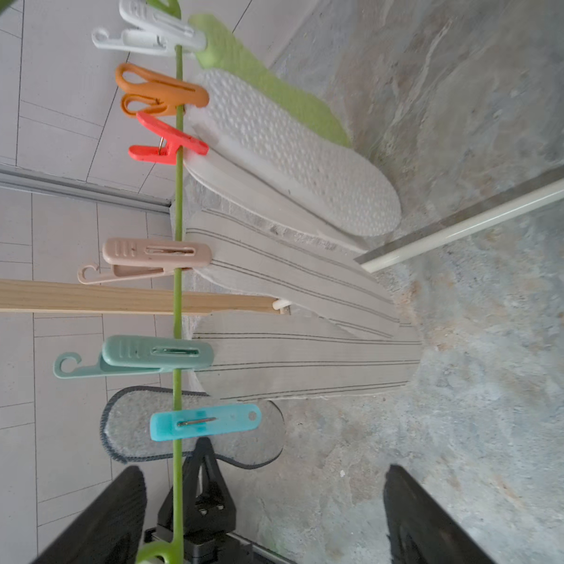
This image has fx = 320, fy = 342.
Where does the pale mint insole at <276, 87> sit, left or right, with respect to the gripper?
right

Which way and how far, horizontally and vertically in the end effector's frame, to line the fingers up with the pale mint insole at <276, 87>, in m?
right 0.011; up 0.116

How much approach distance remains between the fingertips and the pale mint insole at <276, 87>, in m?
0.231

